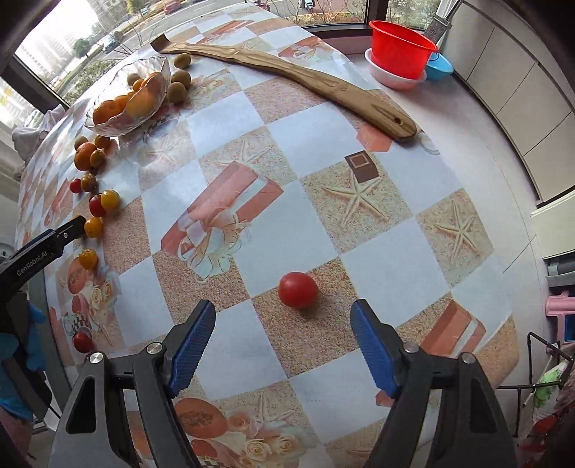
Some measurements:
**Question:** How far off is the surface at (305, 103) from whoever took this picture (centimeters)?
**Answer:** 17.3 cm or so.

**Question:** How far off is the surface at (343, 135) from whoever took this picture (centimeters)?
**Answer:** 16.1 cm or so.

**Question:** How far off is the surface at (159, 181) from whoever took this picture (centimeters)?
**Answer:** 17.5 cm or so.

